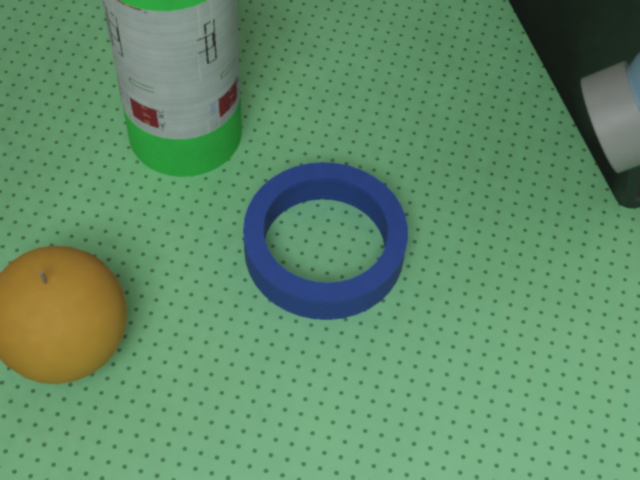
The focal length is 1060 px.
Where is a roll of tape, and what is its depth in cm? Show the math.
Position in the image: (338, 189)
Opposite edges: (244, 241), (407, 241)
Size in the image = 407 - 244 = 163 px
Real size ~ 9.9 cm
Depth = focal length * real size / size in the image = 1060 * 9.9 / 163 = 64.4 cm
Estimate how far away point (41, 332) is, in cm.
55.5
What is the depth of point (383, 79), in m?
0.74
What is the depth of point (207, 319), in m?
0.64
